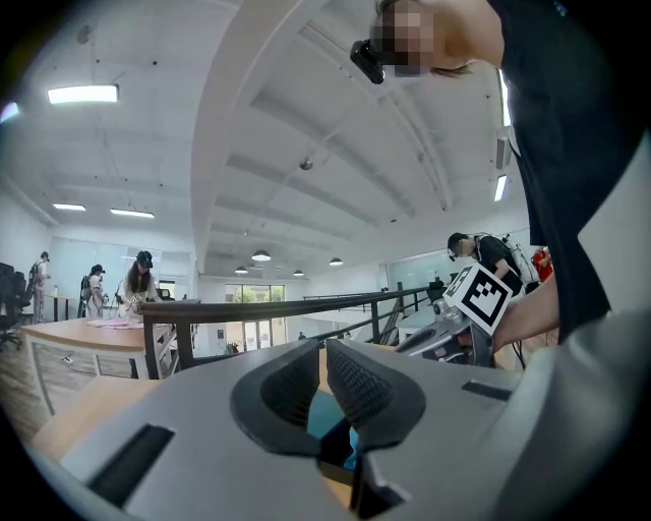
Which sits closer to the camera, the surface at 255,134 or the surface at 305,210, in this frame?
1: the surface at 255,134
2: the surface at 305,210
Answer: 1: the surface at 255,134
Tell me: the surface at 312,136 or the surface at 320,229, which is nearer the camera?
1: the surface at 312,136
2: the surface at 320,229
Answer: 1: the surface at 312,136
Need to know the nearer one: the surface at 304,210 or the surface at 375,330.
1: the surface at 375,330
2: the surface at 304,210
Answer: 1: the surface at 375,330
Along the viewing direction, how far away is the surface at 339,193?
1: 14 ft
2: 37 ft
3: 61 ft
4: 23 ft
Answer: 1: 14 ft
